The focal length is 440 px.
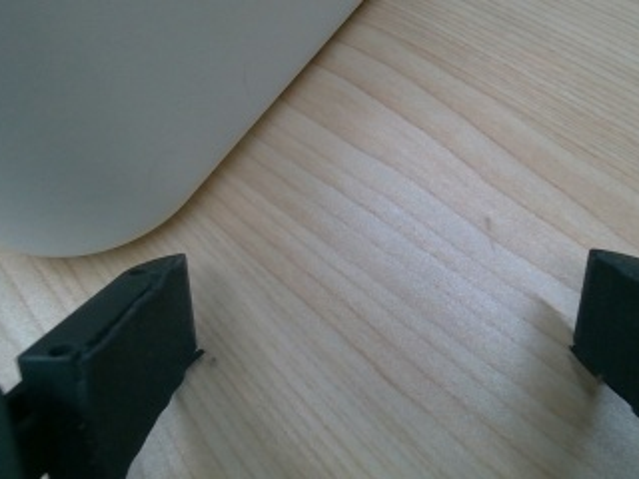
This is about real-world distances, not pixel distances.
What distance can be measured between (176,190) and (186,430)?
60mm

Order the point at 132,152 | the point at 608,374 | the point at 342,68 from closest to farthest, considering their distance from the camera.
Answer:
the point at 608,374, the point at 132,152, the point at 342,68

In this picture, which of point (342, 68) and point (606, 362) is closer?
point (606, 362)

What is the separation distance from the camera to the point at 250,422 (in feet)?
0.327

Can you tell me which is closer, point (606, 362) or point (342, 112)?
point (606, 362)

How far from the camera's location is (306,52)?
0.141m

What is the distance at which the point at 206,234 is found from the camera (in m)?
0.121

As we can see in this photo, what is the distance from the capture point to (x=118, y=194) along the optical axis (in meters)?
0.109

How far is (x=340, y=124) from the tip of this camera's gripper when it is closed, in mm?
50

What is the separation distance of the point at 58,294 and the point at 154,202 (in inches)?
1.38

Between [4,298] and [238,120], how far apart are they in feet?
0.256

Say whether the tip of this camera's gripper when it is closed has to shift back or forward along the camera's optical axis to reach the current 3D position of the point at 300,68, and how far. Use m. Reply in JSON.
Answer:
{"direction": "forward", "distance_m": 0.030}

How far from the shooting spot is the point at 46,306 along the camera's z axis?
0.380ft

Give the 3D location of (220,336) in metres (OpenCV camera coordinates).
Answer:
(-0.024, 0.024, 0.109)

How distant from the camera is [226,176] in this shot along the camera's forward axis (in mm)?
130

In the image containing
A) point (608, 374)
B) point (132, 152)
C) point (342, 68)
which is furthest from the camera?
point (342, 68)

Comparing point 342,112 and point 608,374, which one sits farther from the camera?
point 342,112

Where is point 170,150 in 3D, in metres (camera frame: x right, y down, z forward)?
(-0.038, -0.023, 0.114)

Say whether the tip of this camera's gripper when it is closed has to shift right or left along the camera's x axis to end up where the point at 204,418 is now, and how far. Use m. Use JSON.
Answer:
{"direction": "left", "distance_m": 0.041}

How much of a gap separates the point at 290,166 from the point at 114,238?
5.1 centimetres

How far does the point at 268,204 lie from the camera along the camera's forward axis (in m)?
0.124

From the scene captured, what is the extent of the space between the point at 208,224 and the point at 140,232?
1.7 centimetres

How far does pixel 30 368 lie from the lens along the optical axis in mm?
57

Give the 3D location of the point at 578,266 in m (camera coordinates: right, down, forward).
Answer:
(0.068, 0.007, 0.110)

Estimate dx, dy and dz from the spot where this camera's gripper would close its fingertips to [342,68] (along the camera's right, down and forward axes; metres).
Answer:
(-0.007, -0.065, 0.036)

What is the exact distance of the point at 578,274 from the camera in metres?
0.109
